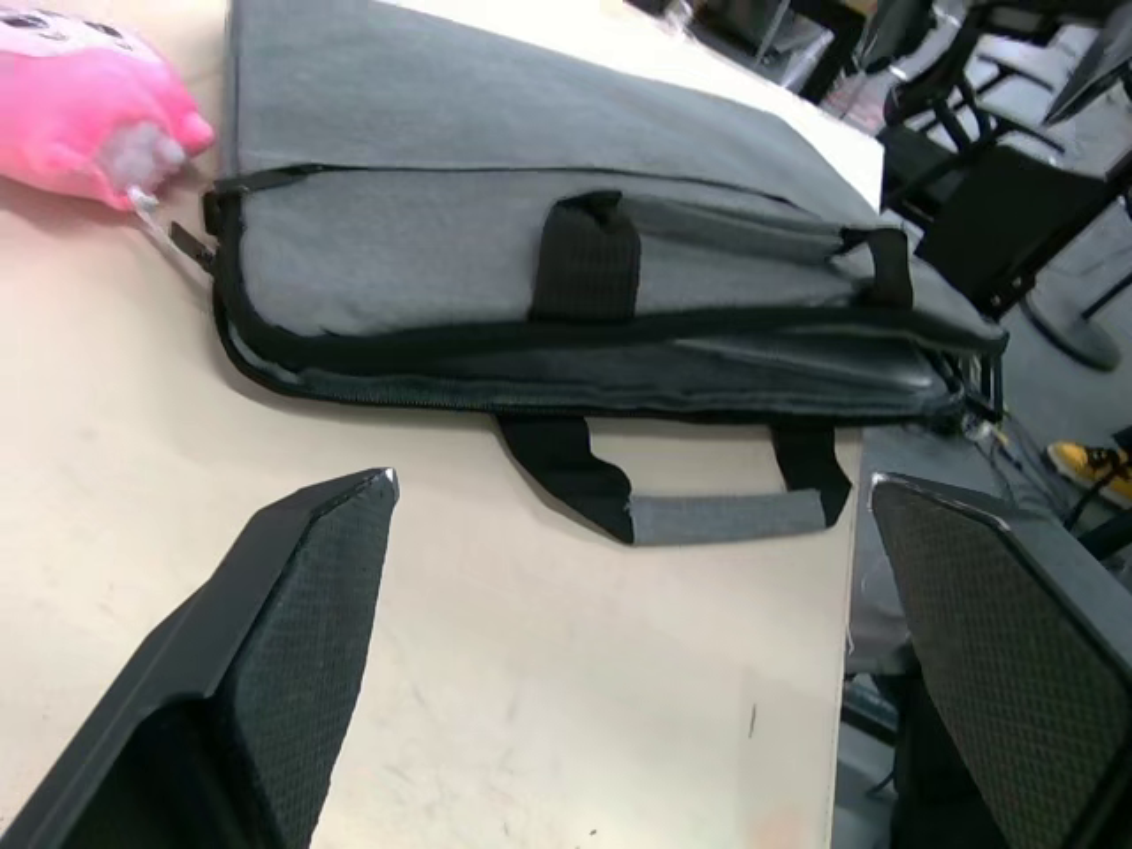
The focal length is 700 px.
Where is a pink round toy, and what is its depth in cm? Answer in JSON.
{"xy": [99, 122], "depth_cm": 23.6}
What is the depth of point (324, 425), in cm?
23.6
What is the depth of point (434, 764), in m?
0.18
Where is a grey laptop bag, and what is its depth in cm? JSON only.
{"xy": [462, 216], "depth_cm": 26.8}
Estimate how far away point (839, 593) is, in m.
0.25
